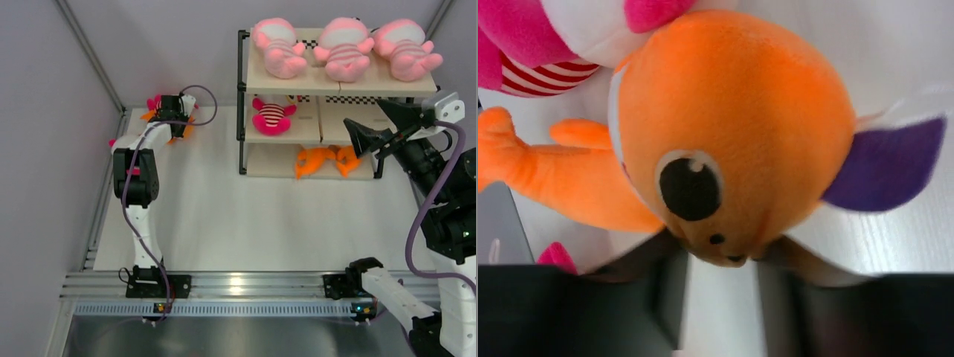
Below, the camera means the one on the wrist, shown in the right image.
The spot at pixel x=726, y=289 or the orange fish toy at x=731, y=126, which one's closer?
orange fish toy at x=731, y=126
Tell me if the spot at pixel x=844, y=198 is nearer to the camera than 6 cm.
No.
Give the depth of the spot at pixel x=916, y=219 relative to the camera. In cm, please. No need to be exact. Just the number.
16
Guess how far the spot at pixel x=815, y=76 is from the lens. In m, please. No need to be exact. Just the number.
0.08
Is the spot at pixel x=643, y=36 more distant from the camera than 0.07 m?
Yes.
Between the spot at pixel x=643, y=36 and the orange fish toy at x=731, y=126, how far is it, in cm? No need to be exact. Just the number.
5
